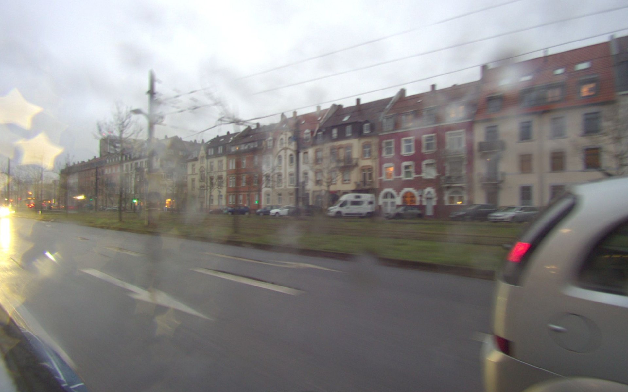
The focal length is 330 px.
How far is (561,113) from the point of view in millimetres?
31858

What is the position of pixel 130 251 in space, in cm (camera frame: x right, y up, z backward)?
(-579, -177, -1058)

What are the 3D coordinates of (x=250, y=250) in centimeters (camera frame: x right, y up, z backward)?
(-187, -171, -1040)

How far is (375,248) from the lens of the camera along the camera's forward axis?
9.13 metres

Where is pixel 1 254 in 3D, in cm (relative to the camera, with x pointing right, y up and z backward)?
(-948, -180, -1006)

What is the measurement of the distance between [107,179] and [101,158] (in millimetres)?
40881

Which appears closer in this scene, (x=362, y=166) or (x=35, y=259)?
(x=35, y=259)

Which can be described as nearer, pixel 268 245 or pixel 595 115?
pixel 268 245

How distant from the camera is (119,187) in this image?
21945mm

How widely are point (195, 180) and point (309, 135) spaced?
3482 centimetres

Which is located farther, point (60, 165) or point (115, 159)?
point (60, 165)

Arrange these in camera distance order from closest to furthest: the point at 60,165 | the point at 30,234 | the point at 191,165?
1. the point at 30,234
2. the point at 60,165
3. the point at 191,165

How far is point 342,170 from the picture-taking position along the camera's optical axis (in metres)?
47.6

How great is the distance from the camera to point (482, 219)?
5.65ft

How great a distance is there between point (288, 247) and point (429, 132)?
3530cm

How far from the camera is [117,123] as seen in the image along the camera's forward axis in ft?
70.3

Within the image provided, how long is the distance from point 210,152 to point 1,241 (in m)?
59.3

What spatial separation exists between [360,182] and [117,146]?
105 ft

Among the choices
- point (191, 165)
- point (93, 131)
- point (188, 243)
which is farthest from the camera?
point (191, 165)

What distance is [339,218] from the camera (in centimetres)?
3522

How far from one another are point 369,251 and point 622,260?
7.22 m

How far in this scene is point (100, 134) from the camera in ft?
70.5

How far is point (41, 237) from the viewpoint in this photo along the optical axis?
15.5 meters
